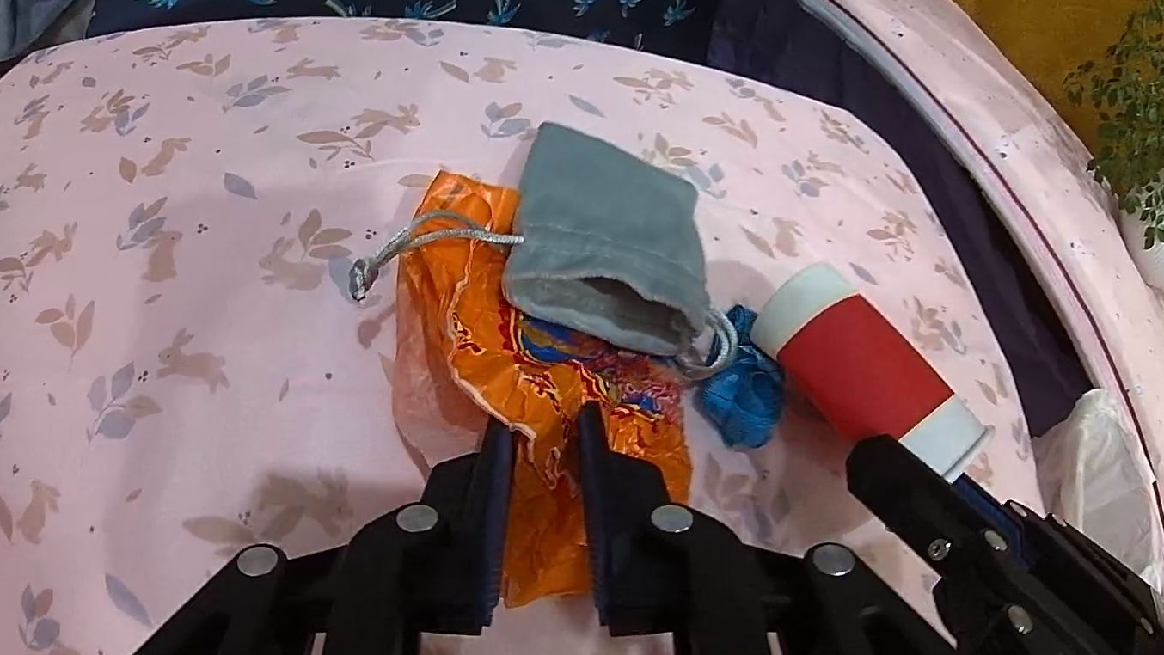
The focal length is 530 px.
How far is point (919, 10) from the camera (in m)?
0.53
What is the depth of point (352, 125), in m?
0.21
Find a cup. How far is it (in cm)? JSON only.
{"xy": [860, 358], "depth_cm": 13.4}
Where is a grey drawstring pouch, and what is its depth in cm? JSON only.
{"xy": [603, 236], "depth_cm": 16.5}
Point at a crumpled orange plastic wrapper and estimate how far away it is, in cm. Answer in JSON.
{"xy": [542, 367], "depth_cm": 13.2}
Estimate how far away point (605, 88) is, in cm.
26.1
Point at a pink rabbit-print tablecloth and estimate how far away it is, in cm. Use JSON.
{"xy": [112, 255], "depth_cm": 15.4}
